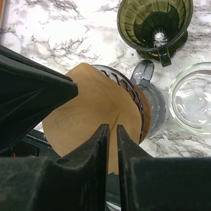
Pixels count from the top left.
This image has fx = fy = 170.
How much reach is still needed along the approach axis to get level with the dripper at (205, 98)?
~11 centimeters
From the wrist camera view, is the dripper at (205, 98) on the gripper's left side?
nope
